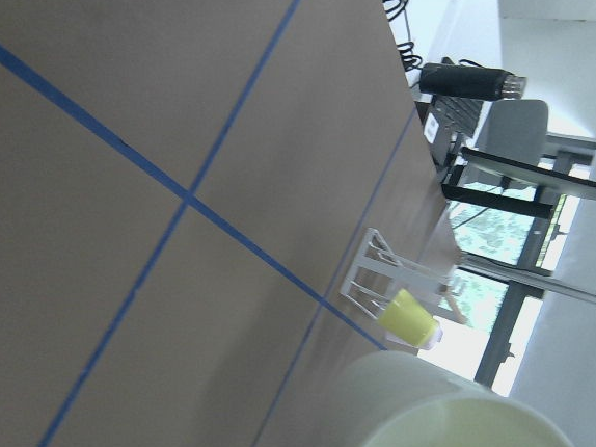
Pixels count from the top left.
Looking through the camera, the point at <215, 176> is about 50.6cm away.
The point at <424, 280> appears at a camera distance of 79.2cm.
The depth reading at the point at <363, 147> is 77.3cm.
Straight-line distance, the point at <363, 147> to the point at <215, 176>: 33.6cm.
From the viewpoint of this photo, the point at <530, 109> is 211.2cm away.
